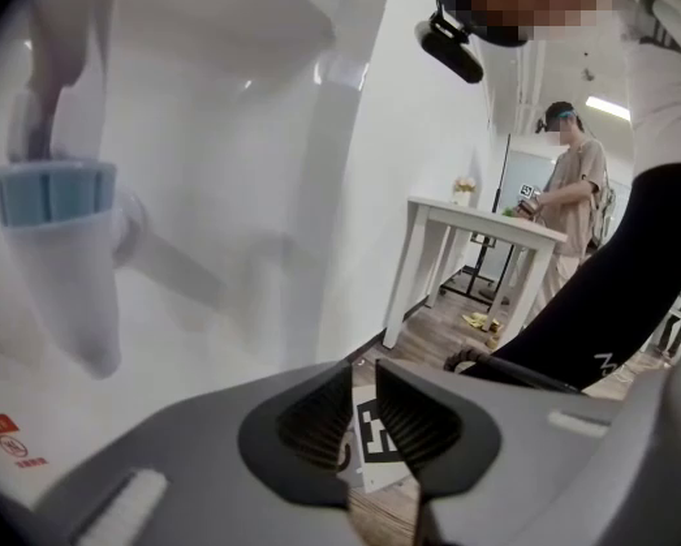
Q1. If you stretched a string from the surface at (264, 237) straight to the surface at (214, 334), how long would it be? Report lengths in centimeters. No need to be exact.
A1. 21 centimeters

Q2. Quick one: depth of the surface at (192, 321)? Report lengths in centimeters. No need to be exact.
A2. 31 centimeters

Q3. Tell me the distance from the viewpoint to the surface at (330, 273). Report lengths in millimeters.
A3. 552 millimeters

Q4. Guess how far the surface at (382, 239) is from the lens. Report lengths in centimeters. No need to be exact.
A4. 69 centimeters

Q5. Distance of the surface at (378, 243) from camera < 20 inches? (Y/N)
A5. N

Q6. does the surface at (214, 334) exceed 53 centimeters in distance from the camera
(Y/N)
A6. N

